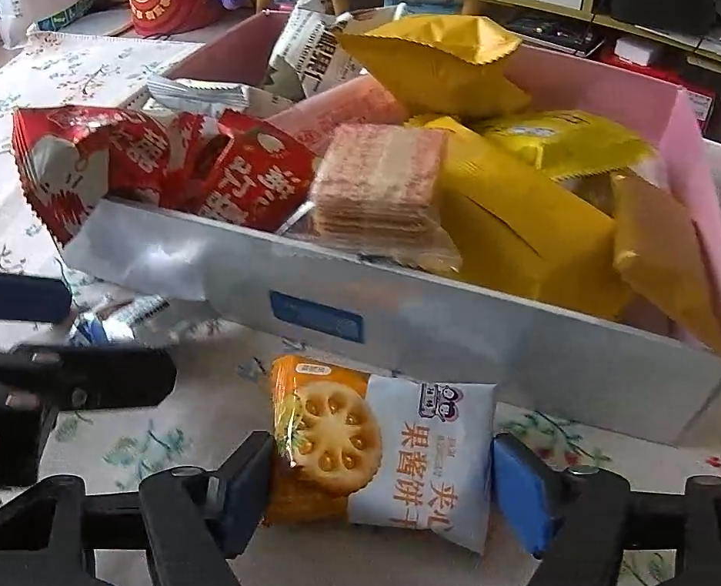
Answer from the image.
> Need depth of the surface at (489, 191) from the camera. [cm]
Estimated at 18.6 centimetres.
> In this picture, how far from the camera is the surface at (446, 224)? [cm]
Close to 18.1 centimetres.
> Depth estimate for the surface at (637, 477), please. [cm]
Its depth is about 15.9 centimetres.
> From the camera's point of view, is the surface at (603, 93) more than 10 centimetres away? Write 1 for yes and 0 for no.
1
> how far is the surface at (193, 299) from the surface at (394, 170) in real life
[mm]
About 87 millimetres, straight-line.
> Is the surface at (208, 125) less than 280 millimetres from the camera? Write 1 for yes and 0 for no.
1
